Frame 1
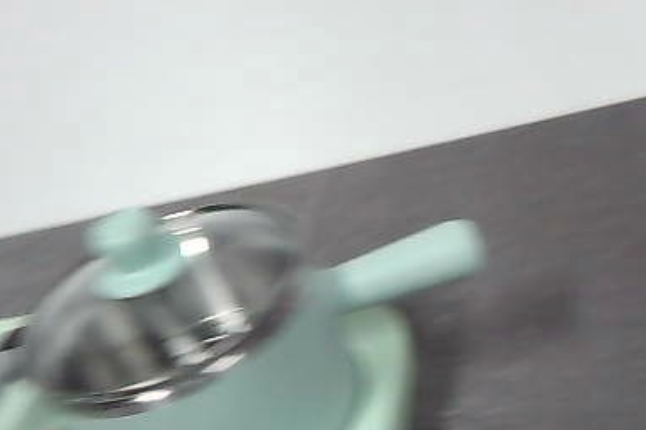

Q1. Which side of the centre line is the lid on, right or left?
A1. left

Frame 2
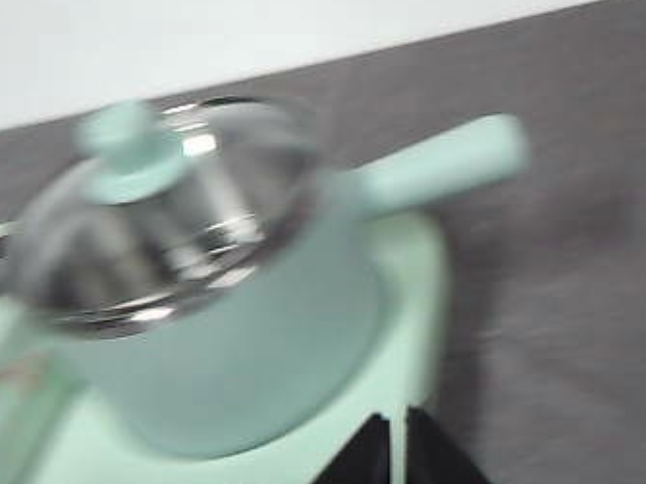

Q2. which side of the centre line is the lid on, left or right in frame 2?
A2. left

